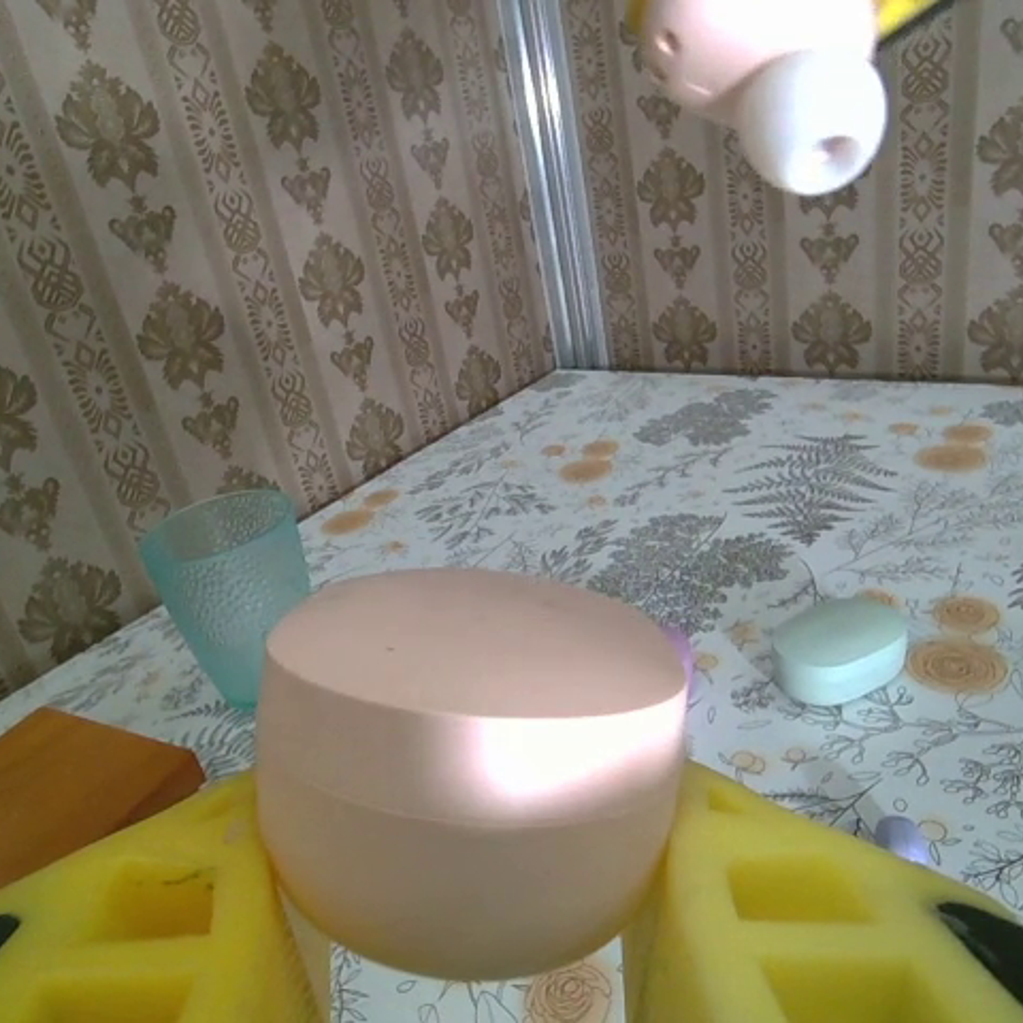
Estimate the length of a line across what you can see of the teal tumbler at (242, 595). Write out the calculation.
Real size: about 6.8 cm
Opposite edges: (178, 628), (306, 564)
Apparent size = sqrt((306 - 178)^2 + (628 - 564)^2) = 143 px
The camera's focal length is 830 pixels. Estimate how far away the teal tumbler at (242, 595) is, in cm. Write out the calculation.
Depth = focal length * real size / apparent size = 830 * 6.8 / 143 = 39.5 cm
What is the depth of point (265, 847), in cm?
7.0
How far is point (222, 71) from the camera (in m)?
0.57
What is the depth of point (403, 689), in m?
0.06
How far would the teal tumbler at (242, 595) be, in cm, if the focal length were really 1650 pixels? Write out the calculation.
Depth = focal length * real size / apparent size = 1650 * 6.8 / 143 = 78.5 cm
